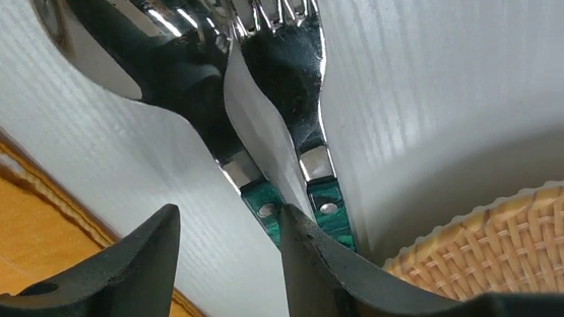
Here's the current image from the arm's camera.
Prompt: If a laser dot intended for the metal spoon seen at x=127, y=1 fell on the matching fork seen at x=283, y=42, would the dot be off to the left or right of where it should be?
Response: right

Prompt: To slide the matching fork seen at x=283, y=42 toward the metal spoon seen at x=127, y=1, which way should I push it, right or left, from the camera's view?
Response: left

